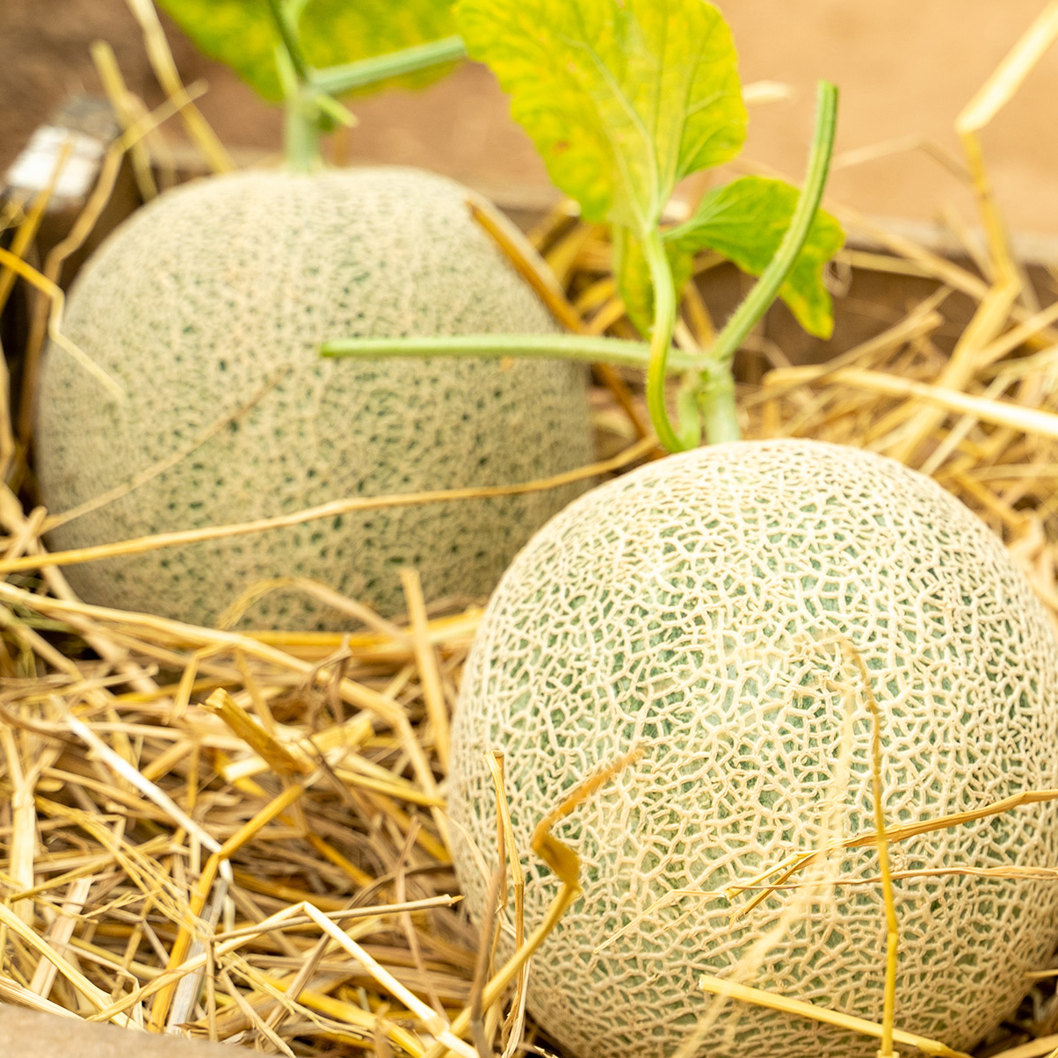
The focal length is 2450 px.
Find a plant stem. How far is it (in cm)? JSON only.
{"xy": [518, 349], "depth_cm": 57.1}
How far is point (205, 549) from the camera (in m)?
0.620
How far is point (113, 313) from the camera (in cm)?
62.8
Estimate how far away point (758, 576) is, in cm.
50.9
